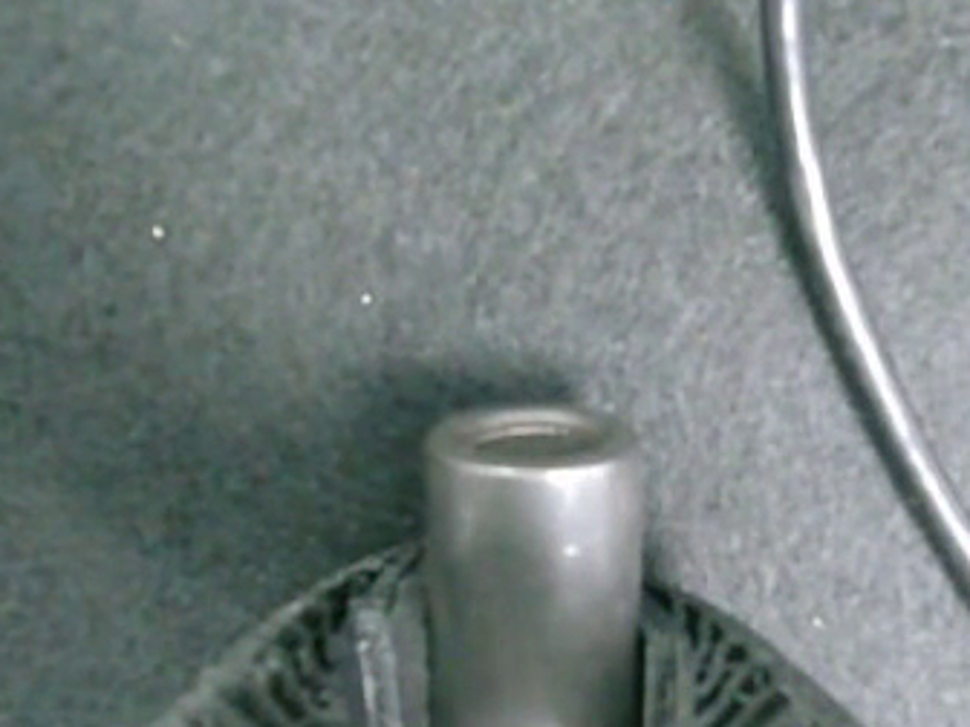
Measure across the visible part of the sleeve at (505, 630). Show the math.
True size ~ 1.8 cm
Edges: (432, 629), (640, 634)
Size in the image = sqrt((640 - 432)**2 + (634 - 629)**2) = 208 px
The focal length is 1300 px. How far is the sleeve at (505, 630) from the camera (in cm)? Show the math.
Depth = focal length * true size / size in the image = 1300 * 1.8 / 208 = 11.2 cm
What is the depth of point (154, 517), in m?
0.127
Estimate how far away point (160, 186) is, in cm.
12.4
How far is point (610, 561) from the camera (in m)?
0.110
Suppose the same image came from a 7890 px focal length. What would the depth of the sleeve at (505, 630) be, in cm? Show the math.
Depth = focal length * true size / size in the image = 7890 * 1.8 / 208 = 68.3 cm
